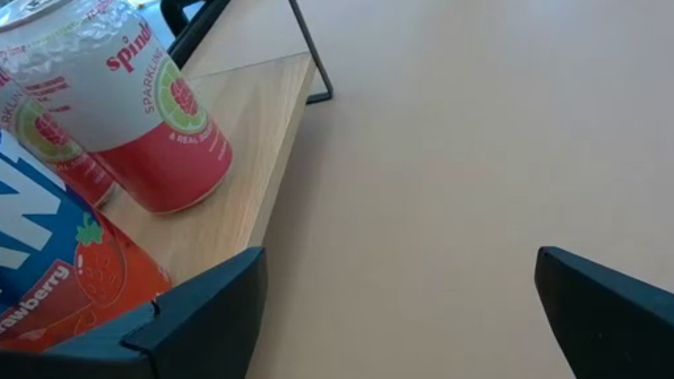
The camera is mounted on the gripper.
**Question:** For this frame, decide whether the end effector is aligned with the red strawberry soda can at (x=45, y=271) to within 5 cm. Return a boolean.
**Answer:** False

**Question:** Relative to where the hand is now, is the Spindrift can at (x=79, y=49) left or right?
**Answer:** Left.

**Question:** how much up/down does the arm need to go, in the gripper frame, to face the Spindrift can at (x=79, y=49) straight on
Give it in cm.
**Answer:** 5.2 cm up.

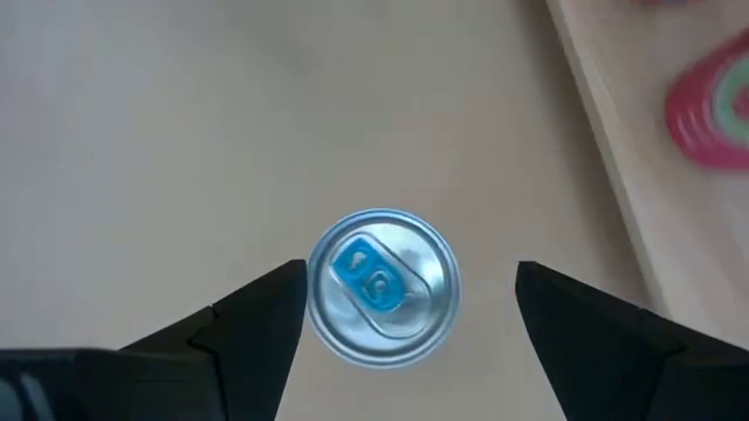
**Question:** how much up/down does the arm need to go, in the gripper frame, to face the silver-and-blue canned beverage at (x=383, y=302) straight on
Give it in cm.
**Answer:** 1.5 cm down.

